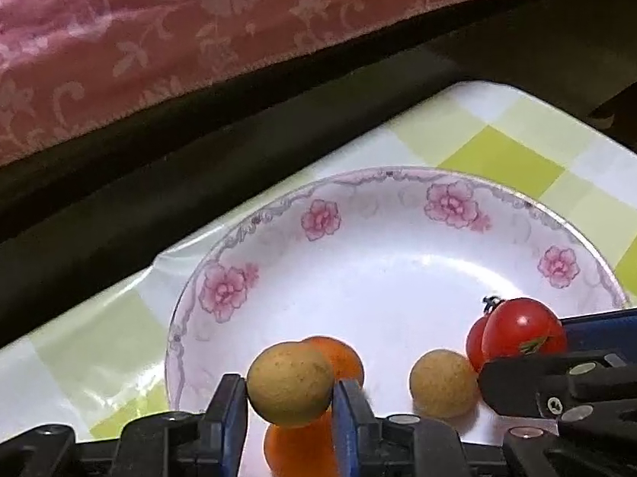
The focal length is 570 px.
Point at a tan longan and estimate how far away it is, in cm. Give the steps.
Pixel: (288, 380)
Endpoints: (290, 342), (290, 427)
Apparent span = 427 − 342 = 85 px
Physical span ≈ 2.2 cm
Depth = focal length × physical span / apparent span = 570 × 2.2 / 85 = 14.8 cm
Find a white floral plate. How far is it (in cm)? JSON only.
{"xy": [382, 260], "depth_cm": 25.6}
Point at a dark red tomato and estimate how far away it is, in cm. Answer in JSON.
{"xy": [521, 325], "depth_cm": 16.4}
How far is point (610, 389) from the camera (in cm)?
10.4
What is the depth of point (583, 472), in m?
0.080
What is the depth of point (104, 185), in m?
0.250
